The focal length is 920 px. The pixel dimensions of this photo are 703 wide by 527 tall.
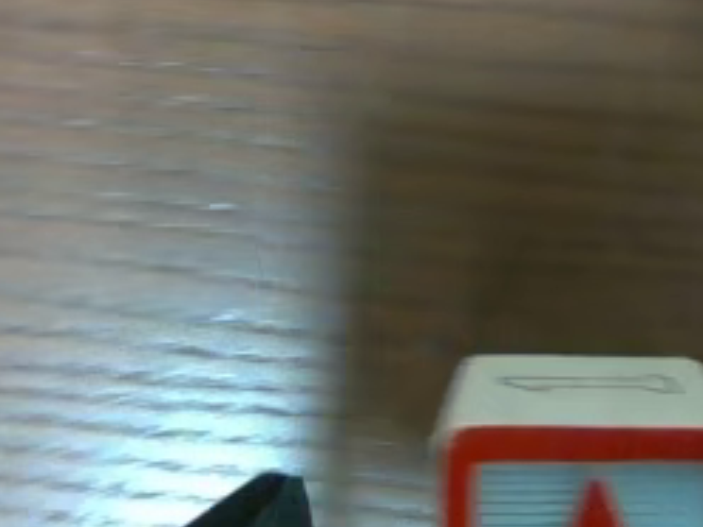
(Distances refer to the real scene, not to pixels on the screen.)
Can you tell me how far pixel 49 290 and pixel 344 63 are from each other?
4.4cm

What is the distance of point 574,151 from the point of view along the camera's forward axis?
0.11m

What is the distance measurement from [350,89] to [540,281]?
33 millimetres

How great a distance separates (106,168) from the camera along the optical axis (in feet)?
0.39

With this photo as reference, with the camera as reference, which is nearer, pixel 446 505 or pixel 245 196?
pixel 446 505

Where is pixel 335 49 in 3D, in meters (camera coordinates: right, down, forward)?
(-0.002, -0.026, 0.112)

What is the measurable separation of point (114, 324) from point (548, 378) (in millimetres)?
53

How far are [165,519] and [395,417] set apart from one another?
30 millimetres

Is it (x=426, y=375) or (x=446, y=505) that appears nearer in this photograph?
(x=446, y=505)

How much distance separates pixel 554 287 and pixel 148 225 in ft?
0.16

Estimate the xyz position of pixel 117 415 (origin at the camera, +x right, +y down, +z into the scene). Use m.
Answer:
(-0.027, 0.018, 0.122)

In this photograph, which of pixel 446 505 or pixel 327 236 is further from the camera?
pixel 327 236

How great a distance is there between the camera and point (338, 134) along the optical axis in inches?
4.46

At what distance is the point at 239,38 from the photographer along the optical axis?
11.4 cm

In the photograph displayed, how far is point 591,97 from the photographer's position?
10.7cm

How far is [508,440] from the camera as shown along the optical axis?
8.3 centimetres

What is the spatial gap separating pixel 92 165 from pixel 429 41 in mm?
43

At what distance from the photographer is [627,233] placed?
4.26 inches

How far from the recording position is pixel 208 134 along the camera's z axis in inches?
4.57

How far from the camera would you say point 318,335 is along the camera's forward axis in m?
0.12

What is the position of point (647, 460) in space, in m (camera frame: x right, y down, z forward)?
(0.026, 0.018, 0.080)
